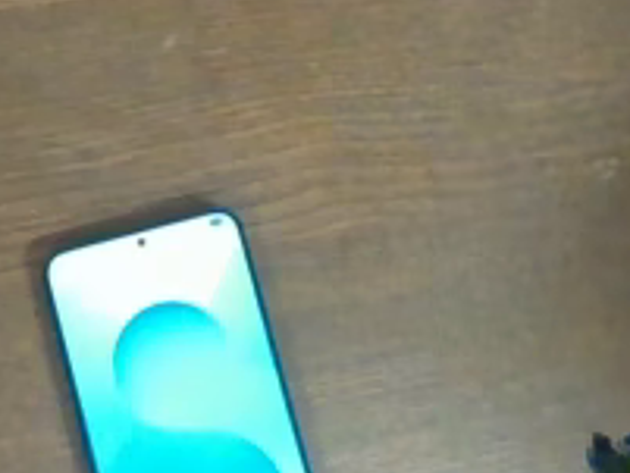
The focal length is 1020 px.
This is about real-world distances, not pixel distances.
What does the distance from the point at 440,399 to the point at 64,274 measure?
15.1 cm

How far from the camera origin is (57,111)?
1.226ft

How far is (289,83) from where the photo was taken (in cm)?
40.1

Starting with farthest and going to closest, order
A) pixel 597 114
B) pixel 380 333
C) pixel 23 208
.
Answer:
pixel 597 114, pixel 380 333, pixel 23 208

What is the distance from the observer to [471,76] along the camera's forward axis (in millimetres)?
423

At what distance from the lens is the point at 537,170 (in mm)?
428

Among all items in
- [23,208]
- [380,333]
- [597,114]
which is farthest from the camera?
[597,114]

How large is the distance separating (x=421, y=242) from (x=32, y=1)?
177mm

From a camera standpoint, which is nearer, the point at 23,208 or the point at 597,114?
the point at 23,208

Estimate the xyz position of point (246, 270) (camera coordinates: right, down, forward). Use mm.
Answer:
(-26, 12, 381)

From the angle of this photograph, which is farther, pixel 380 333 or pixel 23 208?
pixel 380 333

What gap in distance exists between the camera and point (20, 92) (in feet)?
1.21

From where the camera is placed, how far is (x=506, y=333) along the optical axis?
419mm

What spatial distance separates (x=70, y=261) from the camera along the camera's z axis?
363 millimetres

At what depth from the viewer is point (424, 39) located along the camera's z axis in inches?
16.47

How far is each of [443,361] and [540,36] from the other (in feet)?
0.46

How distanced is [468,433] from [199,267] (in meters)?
0.12

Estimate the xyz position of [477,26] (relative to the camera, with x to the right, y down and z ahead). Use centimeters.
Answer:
(6.5, -8.6, 42.6)

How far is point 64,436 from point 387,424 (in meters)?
0.12

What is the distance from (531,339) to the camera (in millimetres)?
421

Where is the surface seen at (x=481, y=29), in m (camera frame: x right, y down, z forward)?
(0.066, -0.085, 0.426)

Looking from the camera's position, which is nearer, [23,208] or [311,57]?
[23,208]

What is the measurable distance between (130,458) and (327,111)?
15.1cm
